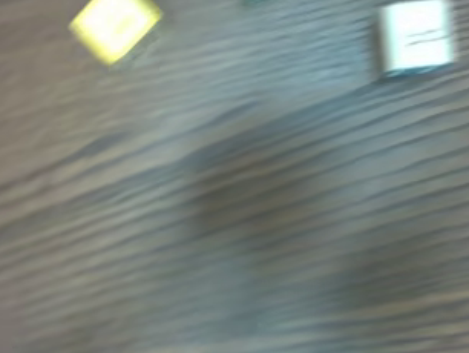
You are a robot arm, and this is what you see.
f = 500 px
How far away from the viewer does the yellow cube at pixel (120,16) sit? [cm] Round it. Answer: Estimated at 24 centimetres.
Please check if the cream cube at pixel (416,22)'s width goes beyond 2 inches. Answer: no
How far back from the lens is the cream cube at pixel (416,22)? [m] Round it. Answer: I'd say 0.23 metres.
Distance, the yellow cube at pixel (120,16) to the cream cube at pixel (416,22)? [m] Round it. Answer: About 0.14 metres, straight-line.
